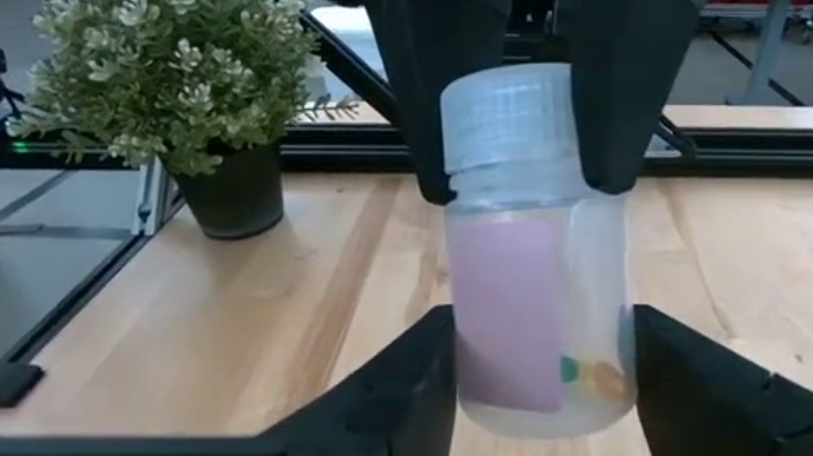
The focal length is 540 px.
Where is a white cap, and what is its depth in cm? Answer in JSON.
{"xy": [506, 104], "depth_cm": 8.9}
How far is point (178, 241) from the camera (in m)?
0.423
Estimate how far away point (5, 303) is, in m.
0.360
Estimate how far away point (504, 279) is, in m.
0.090
